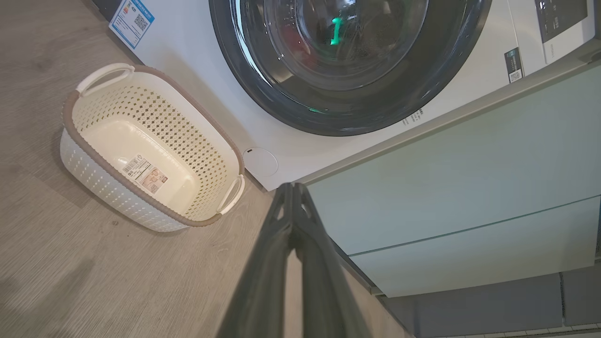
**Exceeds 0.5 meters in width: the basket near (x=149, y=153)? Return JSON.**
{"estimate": false}

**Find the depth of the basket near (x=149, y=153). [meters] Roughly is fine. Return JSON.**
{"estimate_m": 0.51}

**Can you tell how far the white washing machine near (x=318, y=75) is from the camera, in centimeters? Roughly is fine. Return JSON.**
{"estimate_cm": 50}

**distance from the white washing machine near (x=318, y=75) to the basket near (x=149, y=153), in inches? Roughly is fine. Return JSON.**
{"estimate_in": 16}

